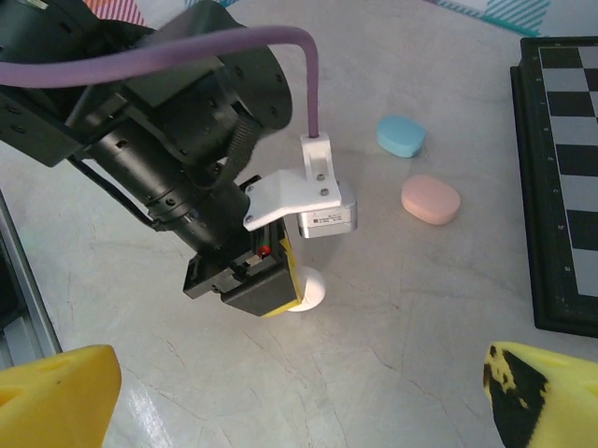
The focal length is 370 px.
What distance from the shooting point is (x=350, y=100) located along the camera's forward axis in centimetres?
50.3

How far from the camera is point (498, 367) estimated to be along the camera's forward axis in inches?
3.41

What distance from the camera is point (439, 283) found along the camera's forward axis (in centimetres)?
34.5

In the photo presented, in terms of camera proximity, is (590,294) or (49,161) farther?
(590,294)

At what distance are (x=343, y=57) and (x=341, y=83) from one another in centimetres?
6.3

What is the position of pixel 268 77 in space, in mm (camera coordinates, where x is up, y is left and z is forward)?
(83, 15, 206)

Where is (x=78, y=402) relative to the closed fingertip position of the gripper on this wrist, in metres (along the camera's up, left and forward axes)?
(-0.003, 0.048, -0.015)

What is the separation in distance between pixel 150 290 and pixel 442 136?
380 millimetres

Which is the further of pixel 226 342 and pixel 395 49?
pixel 395 49

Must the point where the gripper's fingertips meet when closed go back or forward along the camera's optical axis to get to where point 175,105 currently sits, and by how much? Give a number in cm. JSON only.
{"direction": "forward", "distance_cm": 10.3}

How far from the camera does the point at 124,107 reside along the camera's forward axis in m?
0.19

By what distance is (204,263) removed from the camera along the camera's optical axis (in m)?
0.26

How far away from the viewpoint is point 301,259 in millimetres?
383

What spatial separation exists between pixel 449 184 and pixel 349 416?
260 millimetres

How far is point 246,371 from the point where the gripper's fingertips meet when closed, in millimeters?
261

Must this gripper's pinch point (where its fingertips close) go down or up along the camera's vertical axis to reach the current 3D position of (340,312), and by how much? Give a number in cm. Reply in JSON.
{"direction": "down", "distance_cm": 4.7}

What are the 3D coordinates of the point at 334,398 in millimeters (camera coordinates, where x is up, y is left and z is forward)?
(-145, -33, 307)

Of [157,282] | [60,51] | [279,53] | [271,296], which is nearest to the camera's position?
[60,51]

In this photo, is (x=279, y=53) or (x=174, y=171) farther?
(x=279, y=53)

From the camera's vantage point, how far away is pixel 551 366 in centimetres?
7.5

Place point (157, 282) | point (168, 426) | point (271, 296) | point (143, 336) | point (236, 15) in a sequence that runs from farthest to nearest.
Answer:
point (236, 15) → point (157, 282) → point (143, 336) → point (168, 426) → point (271, 296)

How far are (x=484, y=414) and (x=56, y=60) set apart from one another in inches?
14.38

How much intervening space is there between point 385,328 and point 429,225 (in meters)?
0.12

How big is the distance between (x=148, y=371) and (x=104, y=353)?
0.29 m

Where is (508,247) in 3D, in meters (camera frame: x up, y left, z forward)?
(-0.022, -0.207, 0.353)

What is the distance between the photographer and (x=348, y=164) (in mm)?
442

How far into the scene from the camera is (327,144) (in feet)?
0.81
